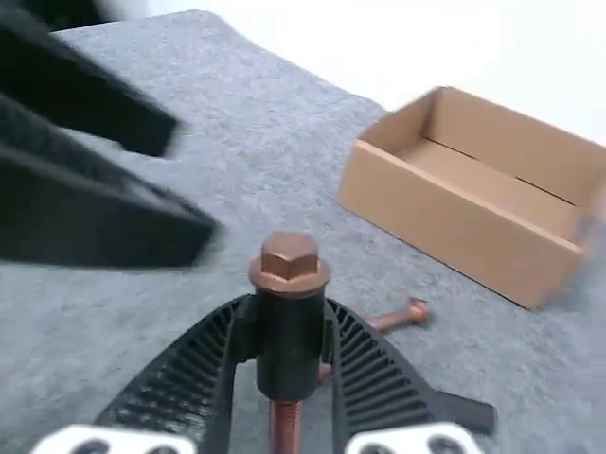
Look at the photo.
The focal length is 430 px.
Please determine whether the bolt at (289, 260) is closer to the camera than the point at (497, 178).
yes

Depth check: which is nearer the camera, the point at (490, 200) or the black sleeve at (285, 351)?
the black sleeve at (285, 351)

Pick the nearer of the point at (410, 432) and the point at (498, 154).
the point at (410, 432)

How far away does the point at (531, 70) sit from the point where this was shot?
427 mm

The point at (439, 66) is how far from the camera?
487 mm

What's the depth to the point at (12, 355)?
245 mm

